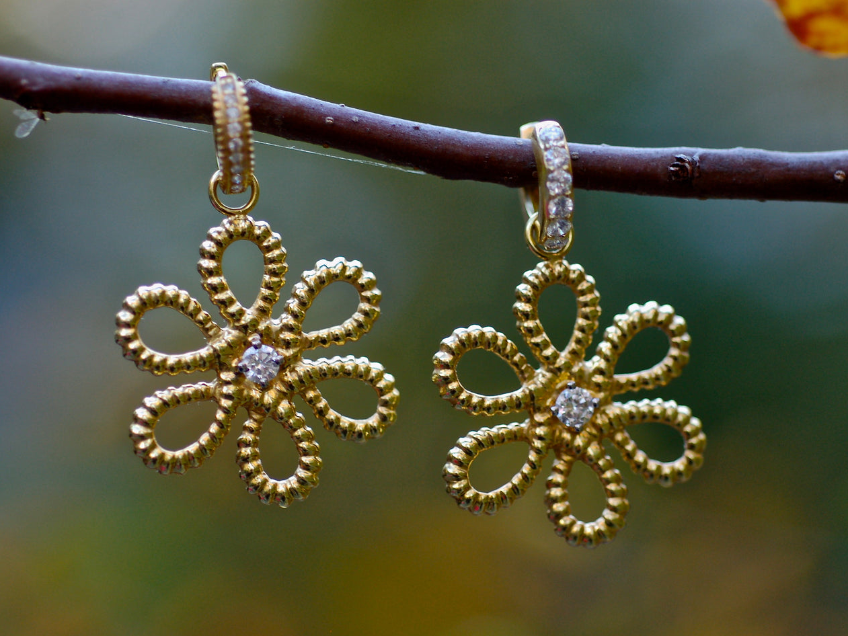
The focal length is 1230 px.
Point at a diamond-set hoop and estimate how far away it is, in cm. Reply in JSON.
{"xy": [549, 191], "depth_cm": 10.7}
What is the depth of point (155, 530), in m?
0.16
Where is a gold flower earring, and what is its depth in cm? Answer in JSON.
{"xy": [254, 335], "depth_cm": 11.1}
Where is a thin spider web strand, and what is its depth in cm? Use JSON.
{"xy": [284, 147], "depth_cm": 11.3}
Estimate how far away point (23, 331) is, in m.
0.16
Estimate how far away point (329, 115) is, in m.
0.10
